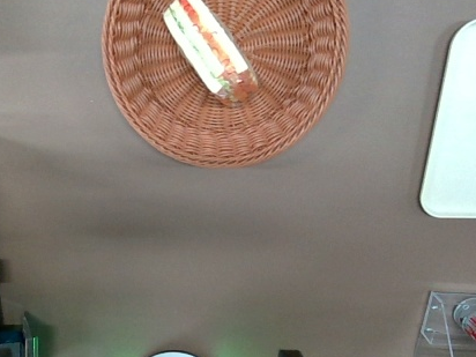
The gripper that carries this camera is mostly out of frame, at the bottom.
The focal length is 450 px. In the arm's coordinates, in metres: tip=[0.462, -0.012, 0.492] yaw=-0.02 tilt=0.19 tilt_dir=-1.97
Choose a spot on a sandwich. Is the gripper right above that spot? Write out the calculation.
Sandwich: pixel (208, 45)
Spot straight below the gripper: (196, 133)
Gap right in the picture ≈ 0.016 m
Gap up in the picture ≈ 0.111 m
Picture right, in the arm's axes = (cos(yaw), sin(yaw)) = (cos(-0.02), sin(-0.02)) = (1.000, -0.020)
Picture up, in the arm's axes = (-sin(yaw), cos(yaw)) = (0.020, 1.000)
Move = gap right * picture right + gap up * picture up = 0.016 * (1.000, -0.020) + 0.111 * (0.020, 1.000) = (0.018, 0.111) m
New position = tip + move = (0.462, -0.012) + (0.018, 0.111) = (0.480, 0.099) m
Length of the move = sqrt(0.018^2 + 0.111^2) = 0.112 m
Lined up (within 0.02 m)? 0.112 >= 0.02, so no
